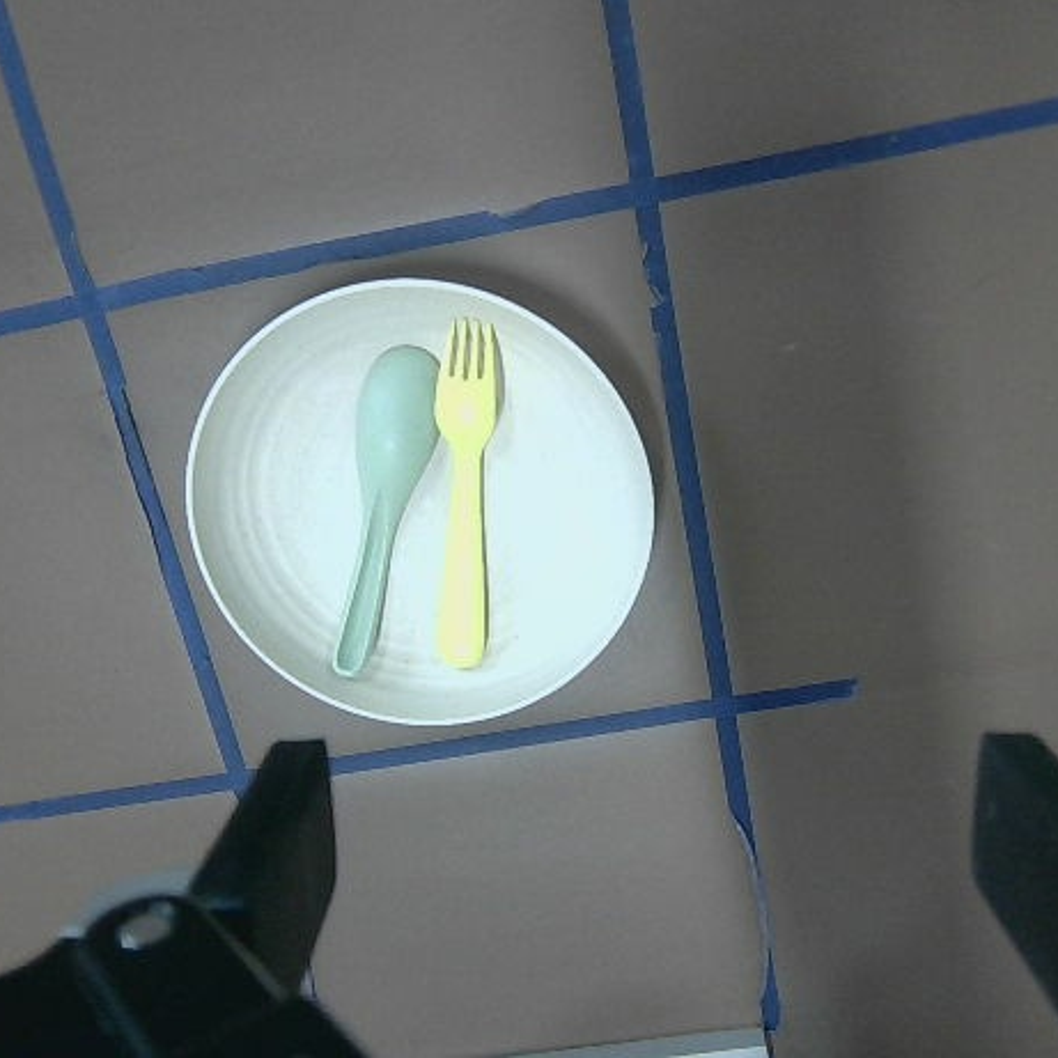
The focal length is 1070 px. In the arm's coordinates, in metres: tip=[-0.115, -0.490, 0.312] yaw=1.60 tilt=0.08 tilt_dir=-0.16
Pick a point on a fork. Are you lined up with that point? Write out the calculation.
Fork: pixel (467, 382)
Spot straight below the gripper: (628, 383)
Offset right in the picture ≈ -0.067 m
Offset up in the picture ≈ 0.005 m
Picture right, in the arm's axes = (cos(yaw), sin(yaw)) = (cos(1.60), sin(1.60)) = (-0.029, 1.000)
Picture up, in the arm's axes = (-sin(yaw), cos(yaw)) = (-1.000, -0.029)
Move = offset right · picture right + offset up · picture up = -0.067 · (-0.029, 1.000) + 0.005 · (-1.000, -0.029) = (-0.003, -0.067) m
Target = tip + move = (-0.115, -0.490) + (-0.003, -0.067) = (-0.118, -0.557) m
Distance to move = √((-0.003)² + (-0.067)²) = 0.067 m
Lined up (within 0.02 m)? 0.067 ≥ 0.02, so no
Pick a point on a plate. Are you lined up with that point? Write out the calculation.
Plate: pixel (271, 455)
Spot straight below the gripper: (628, 383)
Offset right in the picture ≈ -0.157 m
Offset up in the picture ≈ -0.028 m
Picture right, in the arm's axes = (cos(yaw), sin(yaw)) = (cos(1.60), sin(1.60)) = (-0.029, 1.000)
Picture up, in the arm's axes = (-sin(yaw), cos(yaw)) = (-1.000, -0.029)
Move = offset right · picture right + offset up · picture up = -0.157 · (-0.029, 1.000) + (-0.028) · (-1.000, -0.029) = (0.033, -0.156) m
Target = tip + move = (-0.115, -0.490) + (0.033, -0.156) = (-0.082, -0.646) m
Distance to move = √(0.033² + (-0.156)²) = 0.159 m
Lined up (within 0.02 m)? 0.159 ≥ 0.02, so no
